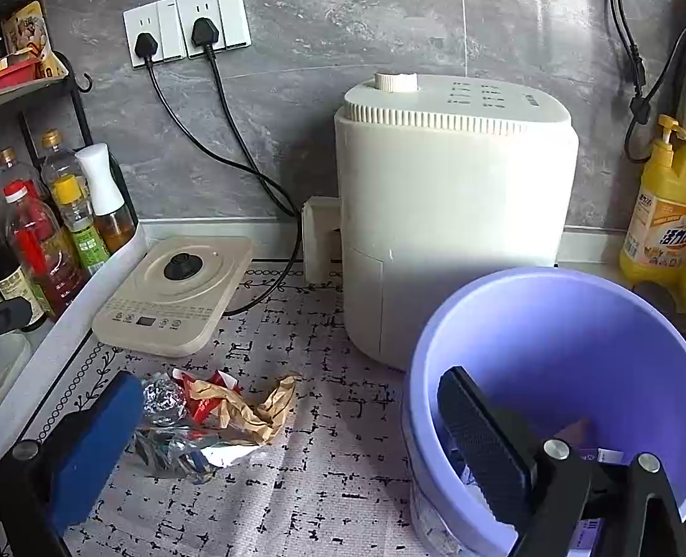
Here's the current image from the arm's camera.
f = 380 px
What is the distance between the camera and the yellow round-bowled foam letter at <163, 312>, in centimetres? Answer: This photo doesn't show any yellow round-bowled foam letter.
